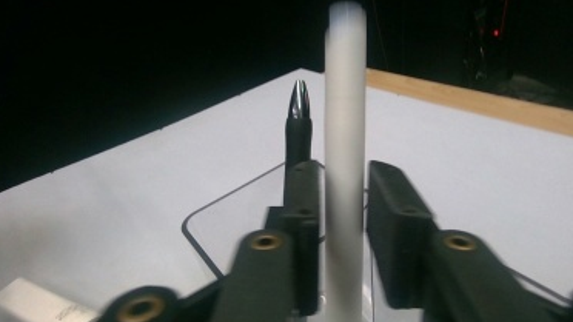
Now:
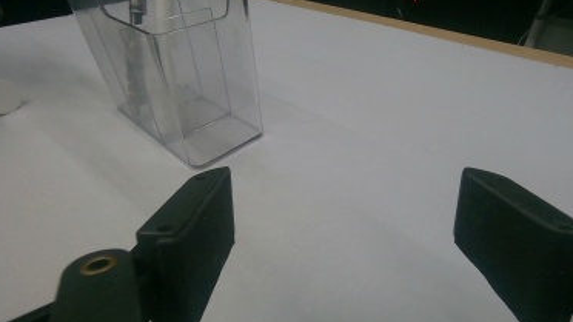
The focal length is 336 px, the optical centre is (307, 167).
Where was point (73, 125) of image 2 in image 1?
out of view
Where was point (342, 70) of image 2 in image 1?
out of view
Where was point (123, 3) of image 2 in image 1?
hidden
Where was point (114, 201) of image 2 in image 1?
out of view
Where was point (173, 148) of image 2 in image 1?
out of view
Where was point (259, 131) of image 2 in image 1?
out of view
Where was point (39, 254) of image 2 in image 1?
out of view
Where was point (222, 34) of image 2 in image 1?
out of view
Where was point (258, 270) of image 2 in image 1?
out of view
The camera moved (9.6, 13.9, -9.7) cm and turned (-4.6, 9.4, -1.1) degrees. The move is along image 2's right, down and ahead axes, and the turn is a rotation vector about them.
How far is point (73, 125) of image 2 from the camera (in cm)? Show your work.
Match in image 1: out of view, so can't triangulate
Depth ~ 26.1 cm
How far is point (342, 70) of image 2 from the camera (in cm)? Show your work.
Match in image 1: out of view, so can't triangulate
Depth ~ 33.5 cm
